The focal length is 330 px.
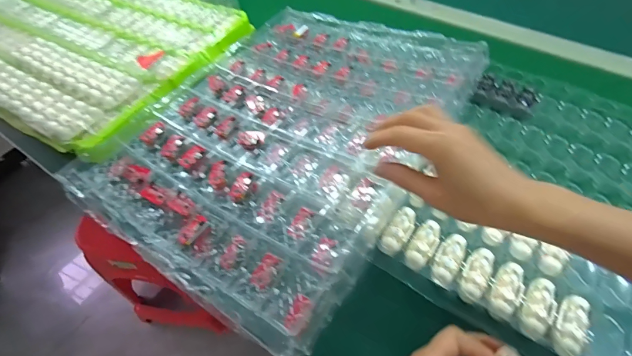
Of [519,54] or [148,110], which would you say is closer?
[148,110]

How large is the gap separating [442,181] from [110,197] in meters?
0.391

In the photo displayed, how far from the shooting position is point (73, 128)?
1.547 feet

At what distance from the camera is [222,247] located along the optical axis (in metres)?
0.371

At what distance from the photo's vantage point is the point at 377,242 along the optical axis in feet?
1.220

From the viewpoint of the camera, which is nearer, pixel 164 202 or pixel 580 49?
pixel 164 202

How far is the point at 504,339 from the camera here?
330mm

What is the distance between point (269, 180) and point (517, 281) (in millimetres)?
295

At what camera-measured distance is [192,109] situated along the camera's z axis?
1.635 ft

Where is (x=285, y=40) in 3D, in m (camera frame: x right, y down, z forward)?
(-0.055, -0.247, 0.600)

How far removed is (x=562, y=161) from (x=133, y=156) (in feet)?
1.866

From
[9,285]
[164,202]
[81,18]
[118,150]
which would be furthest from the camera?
[9,285]

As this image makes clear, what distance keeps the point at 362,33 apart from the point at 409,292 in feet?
1.396

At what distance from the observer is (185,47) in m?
0.606

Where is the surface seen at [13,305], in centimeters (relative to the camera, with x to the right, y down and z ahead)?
(-105.5, 44.5, 116.3)

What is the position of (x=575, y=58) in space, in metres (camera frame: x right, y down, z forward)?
(0.468, -0.216, 0.602)

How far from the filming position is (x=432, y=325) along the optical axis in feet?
1.122

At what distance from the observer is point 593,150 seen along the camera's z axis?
45.7 cm

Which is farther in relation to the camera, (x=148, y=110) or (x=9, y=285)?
(x=9, y=285)

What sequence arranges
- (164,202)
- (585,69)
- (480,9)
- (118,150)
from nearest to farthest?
1. (164,202)
2. (118,150)
3. (585,69)
4. (480,9)

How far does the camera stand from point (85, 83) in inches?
20.75

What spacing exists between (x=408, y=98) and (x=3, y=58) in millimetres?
680

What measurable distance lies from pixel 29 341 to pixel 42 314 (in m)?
0.089
